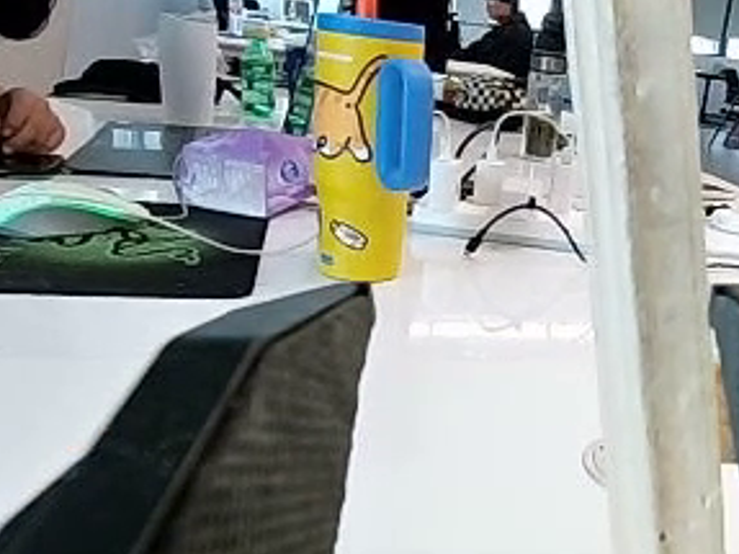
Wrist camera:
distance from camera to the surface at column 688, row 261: 0.147 m
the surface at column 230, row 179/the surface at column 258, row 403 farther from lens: the surface at column 230, row 179
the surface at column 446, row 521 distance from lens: 0.347 m
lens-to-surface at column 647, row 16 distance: 0.140 m
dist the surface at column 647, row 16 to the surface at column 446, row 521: 0.261 m
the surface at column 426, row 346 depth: 0.533 m
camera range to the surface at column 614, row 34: 0.142 m
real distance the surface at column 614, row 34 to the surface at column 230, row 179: 0.710 m
